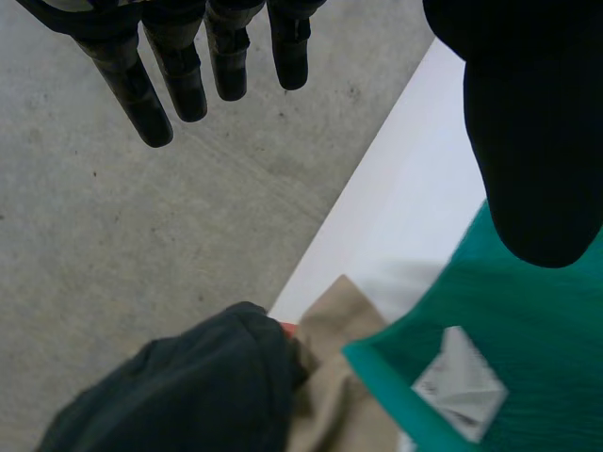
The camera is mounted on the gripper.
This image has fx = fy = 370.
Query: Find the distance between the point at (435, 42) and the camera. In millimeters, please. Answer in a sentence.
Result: The point at (435, 42) lies at roughly 662 millimeters from the camera.
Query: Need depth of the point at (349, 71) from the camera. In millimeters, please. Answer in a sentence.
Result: The distance from the camera to the point at (349, 71) is 631 millimeters.
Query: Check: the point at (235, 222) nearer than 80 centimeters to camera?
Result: Yes.
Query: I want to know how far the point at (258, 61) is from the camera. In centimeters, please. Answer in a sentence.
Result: Relative to the camera, the point at (258, 61) sits at a depth of 58.2 centimeters.
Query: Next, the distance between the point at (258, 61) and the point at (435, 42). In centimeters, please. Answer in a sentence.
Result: The actual distance between the point at (258, 61) and the point at (435, 42) is close to 32.8 centimeters.
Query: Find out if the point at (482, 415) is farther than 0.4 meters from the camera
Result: No.
